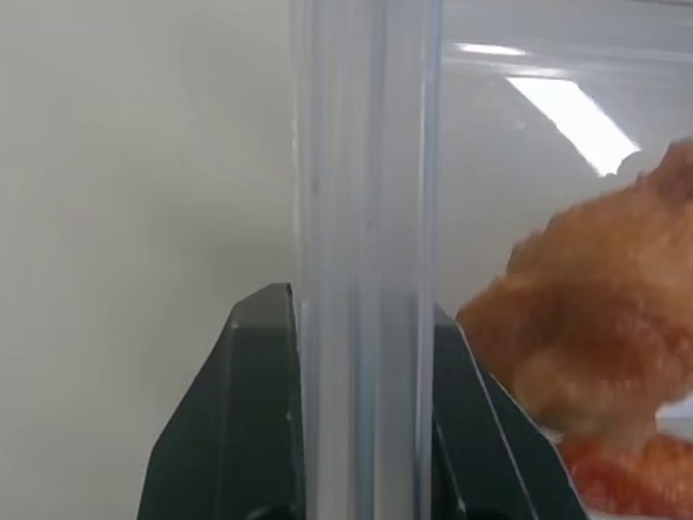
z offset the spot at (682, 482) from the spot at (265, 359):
4.2 cm
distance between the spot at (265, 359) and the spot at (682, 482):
8.2 cm
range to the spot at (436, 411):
7.0 cm
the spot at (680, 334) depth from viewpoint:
10.9 cm
